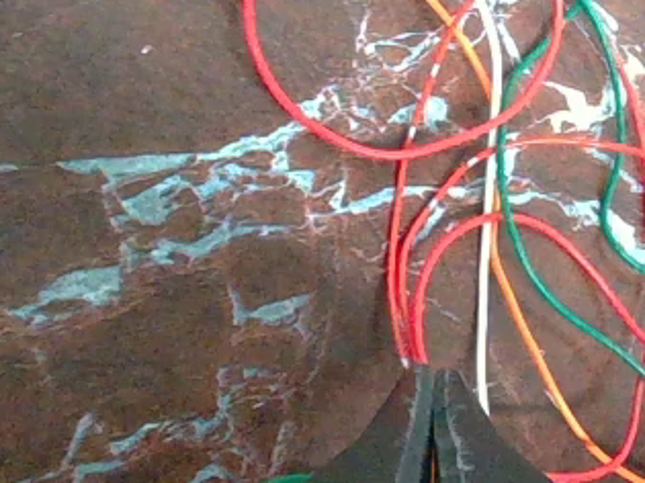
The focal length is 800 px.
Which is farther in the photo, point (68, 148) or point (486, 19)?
point (486, 19)

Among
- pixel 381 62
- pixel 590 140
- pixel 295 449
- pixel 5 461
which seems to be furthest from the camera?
pixel 590 140

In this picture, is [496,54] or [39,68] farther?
[496,54]

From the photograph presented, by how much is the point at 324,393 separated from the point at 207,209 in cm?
4.2

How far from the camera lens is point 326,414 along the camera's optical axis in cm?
15.6

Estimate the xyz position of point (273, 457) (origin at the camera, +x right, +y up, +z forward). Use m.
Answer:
(-0.009, -0.040, 0.150)

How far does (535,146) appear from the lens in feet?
0.63

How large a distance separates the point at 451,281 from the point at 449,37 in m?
0.06

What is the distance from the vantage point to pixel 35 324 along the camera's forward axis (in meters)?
0.14

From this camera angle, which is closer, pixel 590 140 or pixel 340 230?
pixel 340 230

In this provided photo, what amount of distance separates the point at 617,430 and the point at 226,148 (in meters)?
0.12

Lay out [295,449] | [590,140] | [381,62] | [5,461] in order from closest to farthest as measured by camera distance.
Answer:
1. [5,461]
2. [295,449]
3. [381,62]
4. [590,140]

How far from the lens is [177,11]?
0.15m

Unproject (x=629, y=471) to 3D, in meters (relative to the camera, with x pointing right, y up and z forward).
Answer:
(0.076, -0.057, 0.188)

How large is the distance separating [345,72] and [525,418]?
0.285ft

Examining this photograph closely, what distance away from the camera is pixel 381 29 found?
174 millimetres

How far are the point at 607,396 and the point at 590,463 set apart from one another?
0.02 metres

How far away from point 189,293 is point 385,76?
6.4 centimetres

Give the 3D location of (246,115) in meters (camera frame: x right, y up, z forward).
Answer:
(-0.014, 0.024, 0.157)

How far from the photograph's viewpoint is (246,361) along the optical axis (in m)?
0.15

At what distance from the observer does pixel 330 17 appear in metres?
0.17

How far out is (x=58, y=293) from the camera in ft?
0.45

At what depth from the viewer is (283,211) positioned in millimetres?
158
